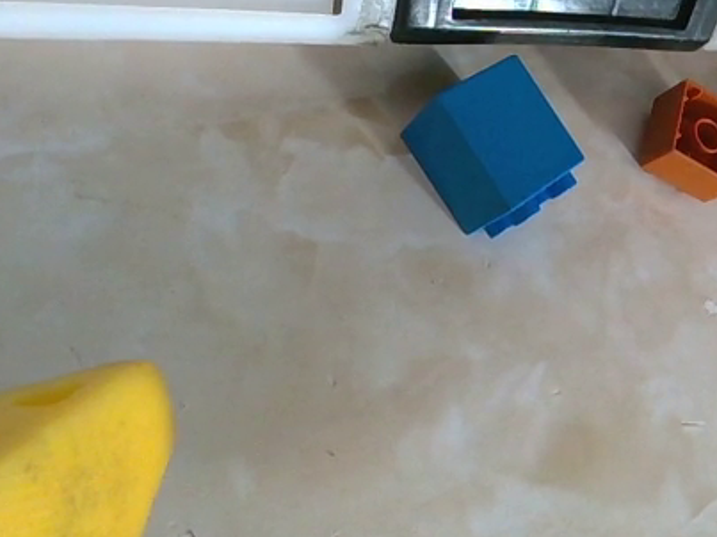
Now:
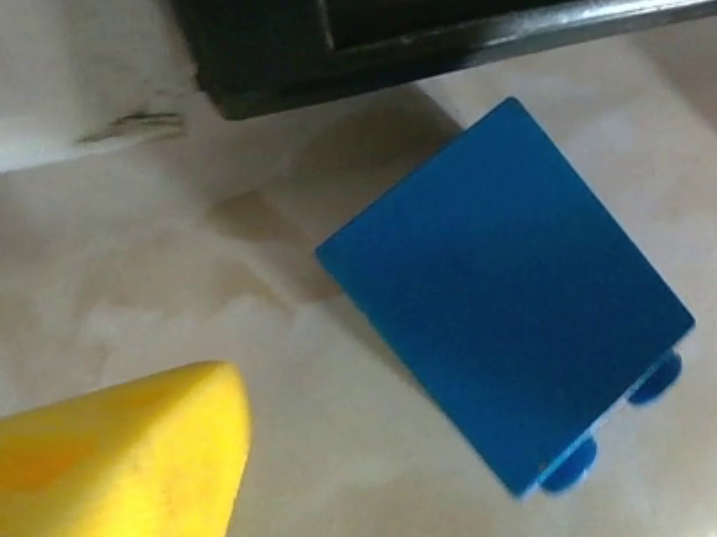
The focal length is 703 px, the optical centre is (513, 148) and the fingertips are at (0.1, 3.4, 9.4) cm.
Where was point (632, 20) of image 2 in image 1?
[562, 37]
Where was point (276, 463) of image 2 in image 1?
[370, 228]
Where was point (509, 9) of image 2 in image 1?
[513, 19]
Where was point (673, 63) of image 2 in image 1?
[570, 81]
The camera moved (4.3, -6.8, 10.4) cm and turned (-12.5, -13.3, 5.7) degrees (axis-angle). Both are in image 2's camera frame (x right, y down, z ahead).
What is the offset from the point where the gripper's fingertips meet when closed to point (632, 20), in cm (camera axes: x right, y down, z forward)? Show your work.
Same point in image 1: (562, 37)
Lens distortion: small
Without the rotation = (562, 37) rotated by (12.5, 13.3, -5.7) degrees = (720, -152)
Disparity in y = -152 − 20 = -172 px
Pixels from centre = -152 − 148 = -300 px
Depth = (focal length × move down − pixels from centre × move ahead) / disparity = (703 × (-6.8) − (-300) × 10.4) / (-172) = (-4780.4 − (-3120)) / (-172) = -1660.4 / (-172) = 9.7 cm
Right of the camera = (x − centre x) × depth / focal length = (632 − 513) × 9.7 / 703 = 1.6 cm
Down from the camera = (y − centre y) × depth / focal length = (20 − 148) × 9.7 / 703 = -1.8 cm
Offset = (right, down, depth) − fingertips = (1.6, -1.8, 9.7) − (0.1, 3.4, 9.4) = (1.5, -5.2, 0.3) cm
Between the fingers? no
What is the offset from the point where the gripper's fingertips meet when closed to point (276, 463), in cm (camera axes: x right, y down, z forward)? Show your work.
Same point in image 1: (370, 228)
Lens distortion: small
Without the rotation = (370, 228) rotated by (12.5, 13.3, -5.7) degrees = (536, 79)
Disparity in y = 79 − 463 = -384 px
Pixels from centre = 79 − 148 = -69 px
Depth = (focal length × move down − pixels from centre × move ahead) / disparity = (703 × (-6.8) − (-69) × 10.4) / (-384) = (-4780.4 − (-717.6)) / (-384) = -4062.8 / (-384) = 10.6 cm
Right of the camera = (x − centre x) × depth / focal length = (276 − 513) × 10.6 / 703 = -3.6 cm
Down from the camera = (y − centre y) × depth / focal length = (463 − 148) × 10.6 / 703 = 4.7 cm
Offset = (right, down, depth) − fingertips = (-3.6, 4.7, 10.6) − (0.1, 3.4, 9.4) = (-3.7, 1.3, 1.2) cm
Between the fingers? maybe
